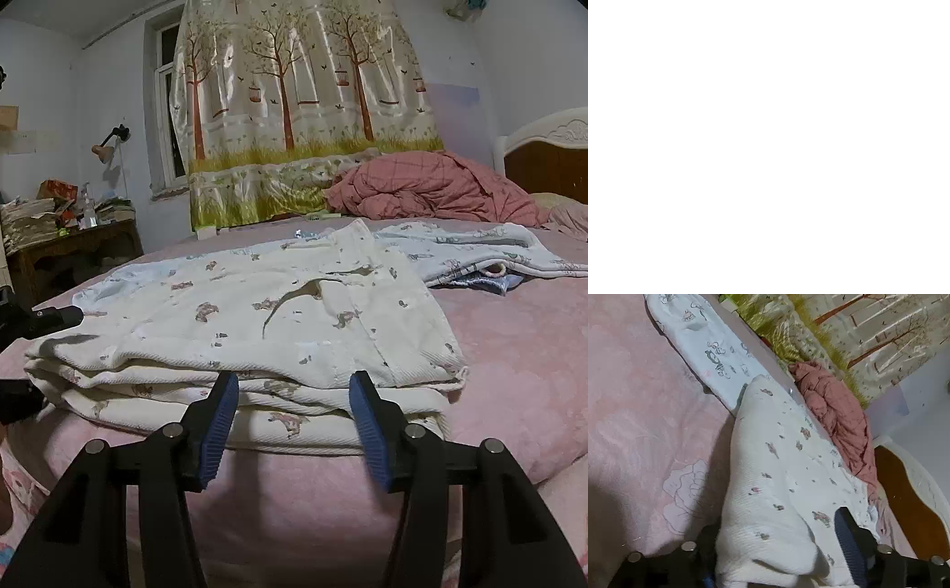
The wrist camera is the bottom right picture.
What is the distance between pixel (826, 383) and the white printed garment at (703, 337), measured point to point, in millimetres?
1028 millimetres
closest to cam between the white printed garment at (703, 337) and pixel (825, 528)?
pixel (825, 528)
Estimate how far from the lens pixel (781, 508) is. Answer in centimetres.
10.7 centimetres
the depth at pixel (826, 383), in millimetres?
1149 millimetres
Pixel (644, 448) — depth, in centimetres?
10.1 centimetres
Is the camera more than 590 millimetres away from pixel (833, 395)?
yes
